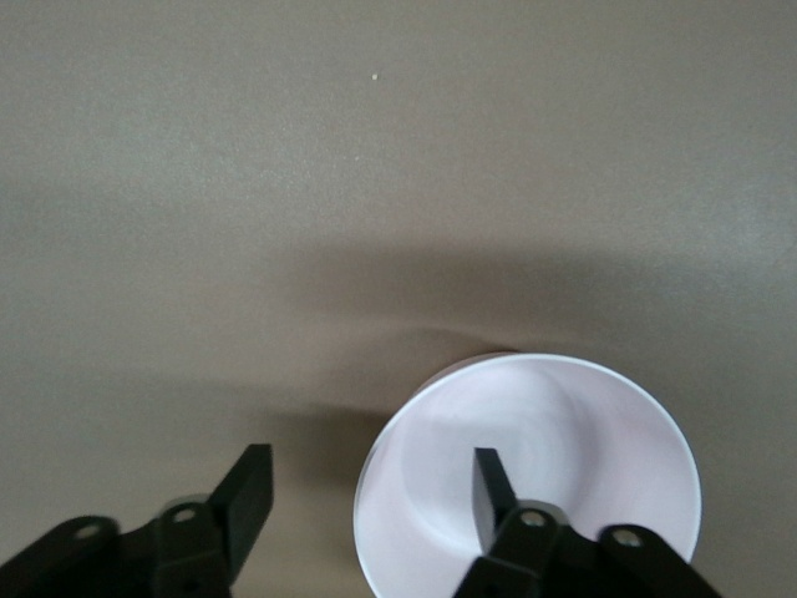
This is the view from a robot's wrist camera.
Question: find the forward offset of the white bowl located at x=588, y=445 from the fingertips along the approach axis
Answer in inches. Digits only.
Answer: 1.3

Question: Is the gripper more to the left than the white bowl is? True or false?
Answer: true

